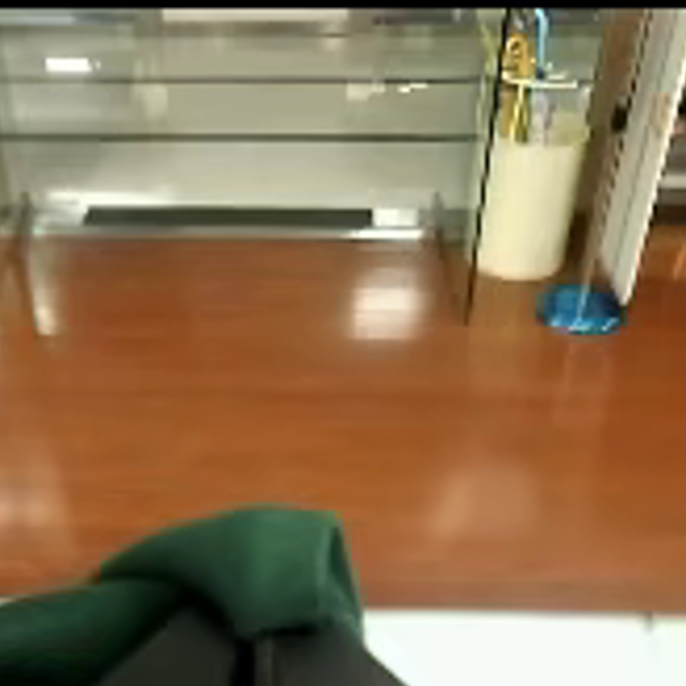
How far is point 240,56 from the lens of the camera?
1.10 m

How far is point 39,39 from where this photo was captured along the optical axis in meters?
1.06

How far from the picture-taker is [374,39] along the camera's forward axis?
1096 millimetres

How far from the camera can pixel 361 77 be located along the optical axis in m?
1.12

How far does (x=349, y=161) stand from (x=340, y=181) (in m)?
0.03

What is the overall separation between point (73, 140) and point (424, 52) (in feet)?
1.37

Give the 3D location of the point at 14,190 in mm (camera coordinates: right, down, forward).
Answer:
(-406, -190, 1168)

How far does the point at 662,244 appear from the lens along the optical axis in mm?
1130

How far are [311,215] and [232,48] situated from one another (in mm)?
226

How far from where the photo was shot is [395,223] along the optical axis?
4.020 ft

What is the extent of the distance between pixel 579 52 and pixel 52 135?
0.59m

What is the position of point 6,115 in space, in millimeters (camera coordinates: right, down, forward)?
(-394, -268, 1112)

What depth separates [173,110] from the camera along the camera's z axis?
3.706 feet

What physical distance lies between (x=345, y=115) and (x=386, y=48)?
0.09 m

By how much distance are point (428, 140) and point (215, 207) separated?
0.880 ft

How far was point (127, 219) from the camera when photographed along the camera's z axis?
1196 mm

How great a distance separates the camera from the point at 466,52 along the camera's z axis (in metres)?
1.10

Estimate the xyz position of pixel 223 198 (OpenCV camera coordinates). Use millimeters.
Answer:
(-148, -179, 1195)
